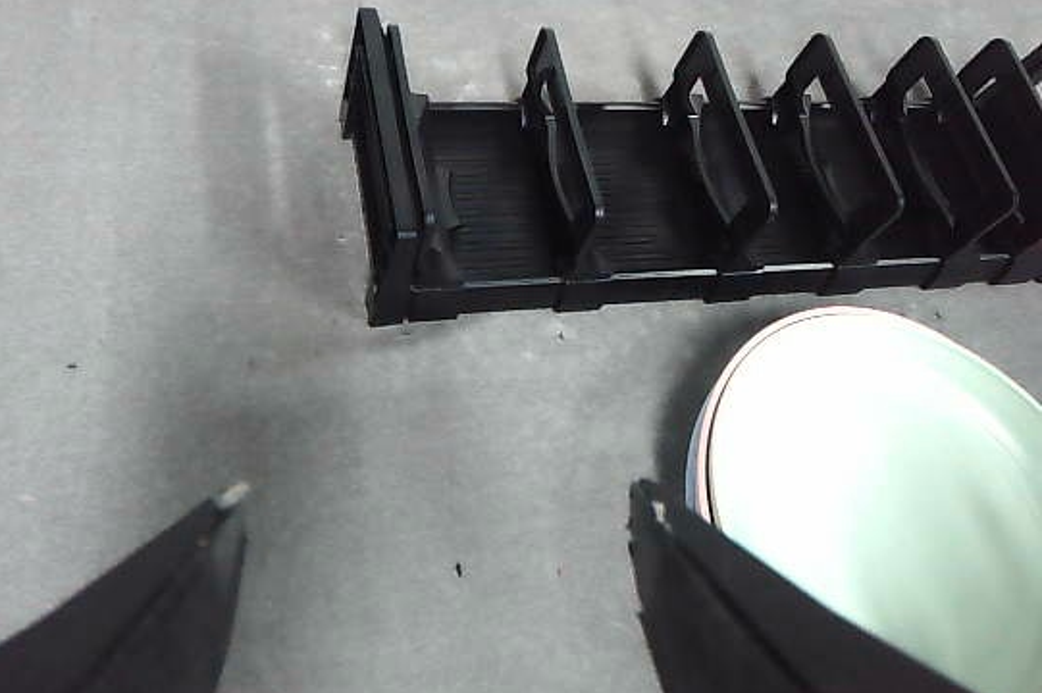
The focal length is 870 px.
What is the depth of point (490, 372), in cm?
40.2
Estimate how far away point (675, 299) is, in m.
0.440
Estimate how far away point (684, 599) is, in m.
0.099
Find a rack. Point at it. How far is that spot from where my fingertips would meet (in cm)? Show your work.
Where the fingertips would meet: pixel (447, 511), depth: about 12.3 cm
Rack: pixel (547, 199), depth: about 43.6 cm
Forward = object depth - fingertip depth = 43.6 - 12.3 = 31.3 cm
Right of the fingertips: about 5.3 cm
Down from the fingertips: about -8.1 cm
Straight-line distance = sqrt(forward^2 + right^2 + down^2) = sqrt(31.3^2 + 5.3^2 + (-8.1)^2) = 32.8 cm
